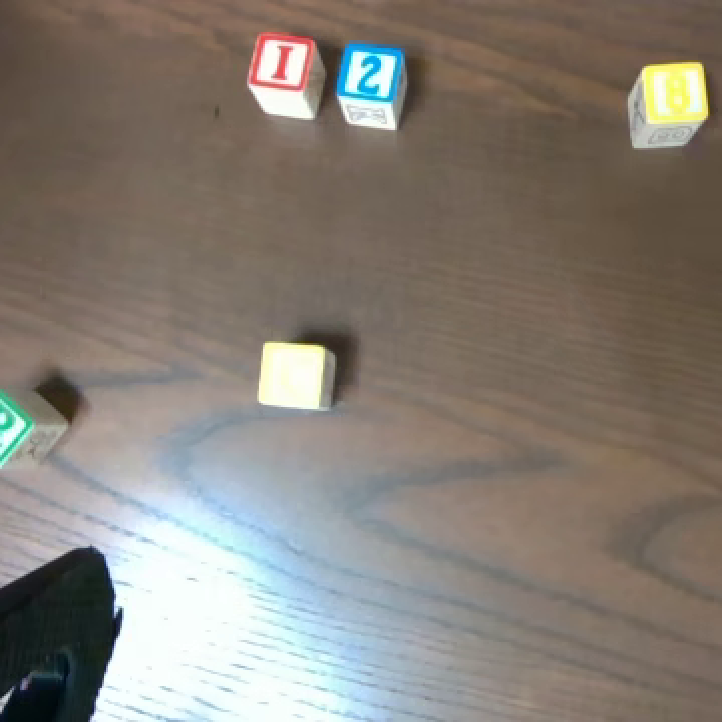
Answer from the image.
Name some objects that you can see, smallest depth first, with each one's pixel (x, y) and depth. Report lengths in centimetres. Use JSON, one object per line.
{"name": "yellow block", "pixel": [291, 376], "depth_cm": 31.2}
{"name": "yellow block", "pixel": [672, 93], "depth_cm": 31.7}
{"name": "white block", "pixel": [666, 103], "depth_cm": 31.7}
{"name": "white block", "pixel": [372, 85], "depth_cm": 32.6}
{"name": "white block", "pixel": [285, 77], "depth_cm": 33.0}

